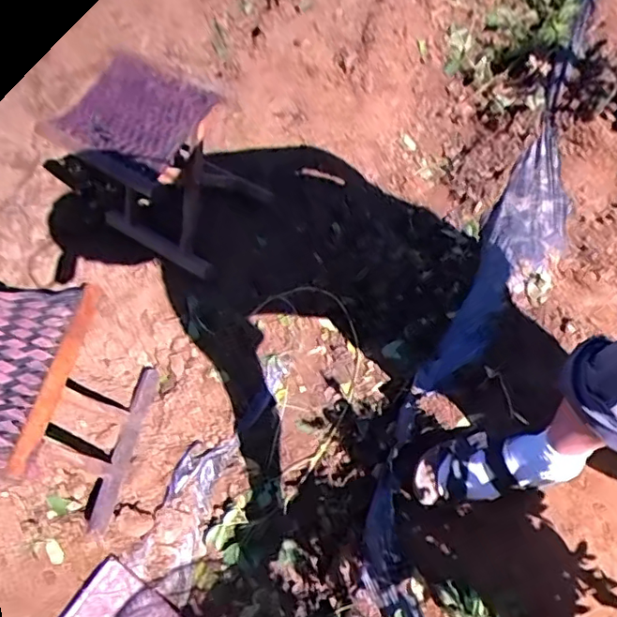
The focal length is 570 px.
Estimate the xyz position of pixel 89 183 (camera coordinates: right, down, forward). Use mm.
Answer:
(-544, -311, 1404)

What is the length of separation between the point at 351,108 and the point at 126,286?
0.746m

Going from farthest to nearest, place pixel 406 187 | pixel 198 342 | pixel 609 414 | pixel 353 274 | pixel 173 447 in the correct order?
1. pixel 406 187
2. pixel 353 274
3. pixel 198 342
4. pixel 173 447
5. pixel 609 414

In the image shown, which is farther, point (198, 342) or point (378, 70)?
point (378, 70)

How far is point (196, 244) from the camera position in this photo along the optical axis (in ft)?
4.037

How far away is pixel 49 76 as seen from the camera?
148.4cm

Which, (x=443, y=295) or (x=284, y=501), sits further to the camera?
(x=443, y=295)

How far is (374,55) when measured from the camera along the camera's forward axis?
1.542 meters

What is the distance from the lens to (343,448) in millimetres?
1128

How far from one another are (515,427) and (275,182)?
72.3 cm

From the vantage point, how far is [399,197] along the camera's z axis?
140.3 cm

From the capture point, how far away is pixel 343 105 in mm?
1501

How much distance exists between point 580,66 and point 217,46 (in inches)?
41.08

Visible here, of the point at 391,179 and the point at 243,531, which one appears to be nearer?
the point at 243,531

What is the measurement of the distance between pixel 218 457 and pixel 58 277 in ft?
1.835

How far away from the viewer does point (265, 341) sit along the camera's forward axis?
115.8 centimetres

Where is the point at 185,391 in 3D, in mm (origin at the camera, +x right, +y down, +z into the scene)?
(-238, 160, 1092)

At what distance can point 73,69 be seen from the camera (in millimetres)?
1484

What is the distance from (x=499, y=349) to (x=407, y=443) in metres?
0.261

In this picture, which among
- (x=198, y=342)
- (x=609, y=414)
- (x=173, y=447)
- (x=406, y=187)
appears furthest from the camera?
(x=406, y=187)

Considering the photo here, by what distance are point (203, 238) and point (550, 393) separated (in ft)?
2.522

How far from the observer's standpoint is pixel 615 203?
1.259 meters

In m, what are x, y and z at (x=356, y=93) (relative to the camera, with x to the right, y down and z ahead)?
(0.125, -0.557, 1.463)
